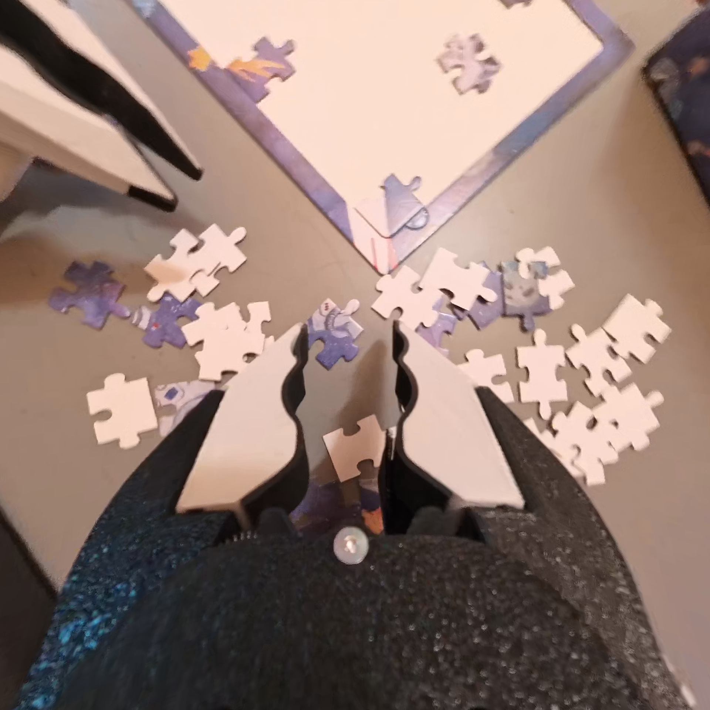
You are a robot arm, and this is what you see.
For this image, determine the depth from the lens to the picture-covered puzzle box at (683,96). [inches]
6.9 in from the camera.
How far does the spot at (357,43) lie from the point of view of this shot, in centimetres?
The depth is 17.8 cm.
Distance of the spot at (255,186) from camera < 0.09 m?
nope
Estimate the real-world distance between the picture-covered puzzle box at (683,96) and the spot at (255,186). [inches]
10.1 in or so.
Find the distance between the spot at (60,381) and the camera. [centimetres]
About 15.9 cm.
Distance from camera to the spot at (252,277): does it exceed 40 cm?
nope
